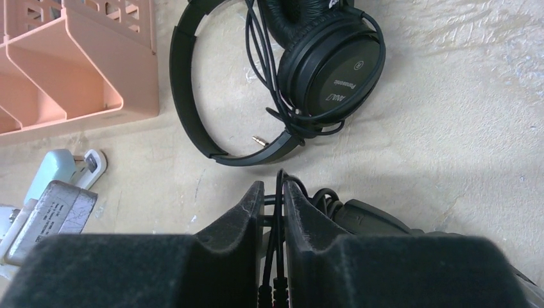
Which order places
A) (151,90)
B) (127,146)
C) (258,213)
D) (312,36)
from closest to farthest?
1. (258,213)
2. (312,36)
3. (151,90)
4. (127,146)

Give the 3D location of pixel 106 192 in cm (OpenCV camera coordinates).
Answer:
(-19.5, 3.8, 31.6)

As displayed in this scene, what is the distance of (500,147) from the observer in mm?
177

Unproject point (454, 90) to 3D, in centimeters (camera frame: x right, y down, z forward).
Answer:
(12.1, -4.7, 18.8)

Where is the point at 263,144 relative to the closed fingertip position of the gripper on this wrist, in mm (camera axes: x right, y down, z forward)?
(-10, -27, 88)

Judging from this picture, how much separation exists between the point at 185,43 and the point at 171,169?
0.402 ft

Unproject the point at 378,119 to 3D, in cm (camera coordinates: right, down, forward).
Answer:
(7.5, -2.9, 20.7)

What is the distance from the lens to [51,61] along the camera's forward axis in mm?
267

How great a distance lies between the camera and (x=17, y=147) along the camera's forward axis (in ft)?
1.270

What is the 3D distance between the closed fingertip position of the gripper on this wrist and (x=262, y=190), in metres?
0.015

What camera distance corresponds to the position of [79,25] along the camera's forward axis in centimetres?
21.8

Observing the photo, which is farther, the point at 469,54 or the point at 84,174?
the point at 84,174

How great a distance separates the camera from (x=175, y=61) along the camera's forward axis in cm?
25.8

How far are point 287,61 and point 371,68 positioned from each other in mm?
54

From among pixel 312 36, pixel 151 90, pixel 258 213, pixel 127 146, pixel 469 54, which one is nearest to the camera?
pixel 258 213

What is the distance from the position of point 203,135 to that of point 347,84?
0.142 m

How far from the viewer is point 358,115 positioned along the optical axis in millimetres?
212

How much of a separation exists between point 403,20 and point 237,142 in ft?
0.532

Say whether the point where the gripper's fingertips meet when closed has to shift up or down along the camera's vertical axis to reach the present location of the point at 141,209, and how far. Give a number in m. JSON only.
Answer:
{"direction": "down", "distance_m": 0.039}

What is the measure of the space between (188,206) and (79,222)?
0.118 meters

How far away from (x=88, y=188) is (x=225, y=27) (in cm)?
24.0

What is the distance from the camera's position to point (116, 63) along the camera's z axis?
0.245 m

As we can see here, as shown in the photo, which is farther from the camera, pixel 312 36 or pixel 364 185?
pixel 364 185

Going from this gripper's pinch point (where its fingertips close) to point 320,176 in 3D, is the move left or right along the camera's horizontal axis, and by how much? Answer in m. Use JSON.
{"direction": "right", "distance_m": 0.036}

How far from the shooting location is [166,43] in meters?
0.288

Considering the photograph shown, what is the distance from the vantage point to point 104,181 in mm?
318
